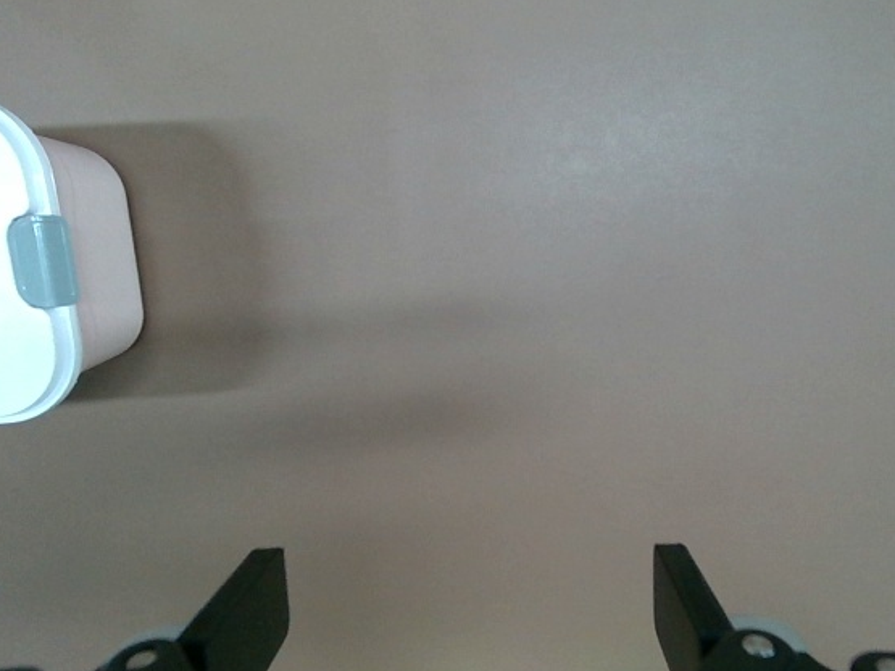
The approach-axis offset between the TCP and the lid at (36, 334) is 28.8cm.
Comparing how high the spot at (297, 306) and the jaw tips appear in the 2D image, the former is higher.
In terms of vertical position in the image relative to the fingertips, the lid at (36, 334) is further up.
